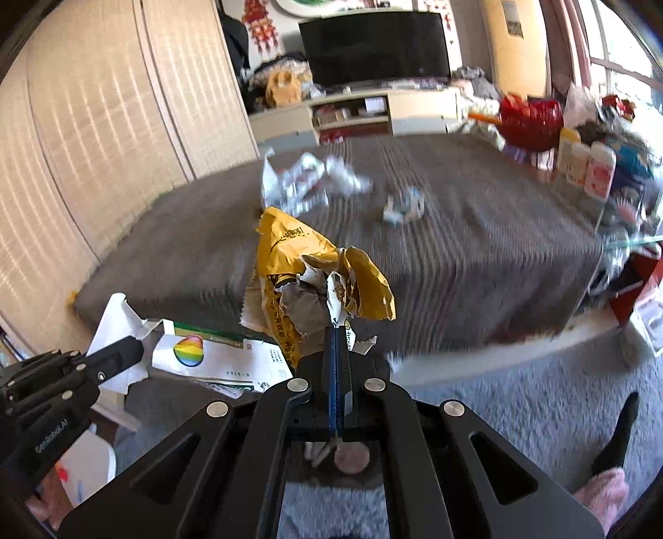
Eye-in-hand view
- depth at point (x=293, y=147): 156.5 centimetres
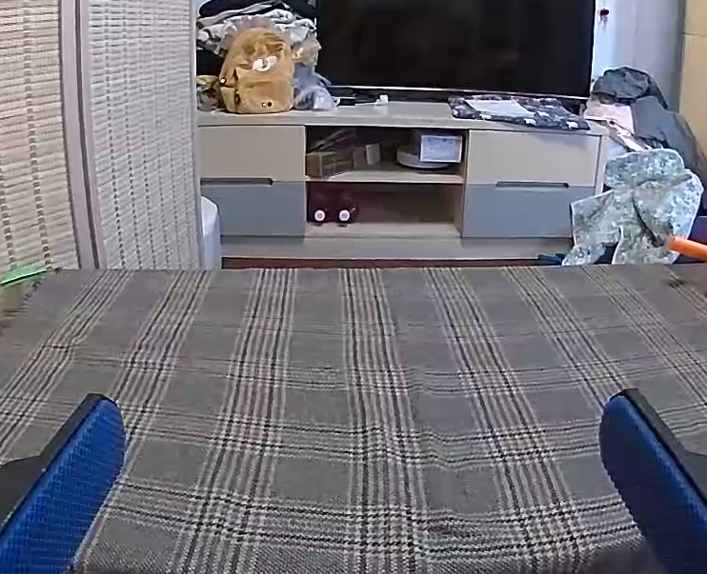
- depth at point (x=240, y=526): 40.5 centimetres
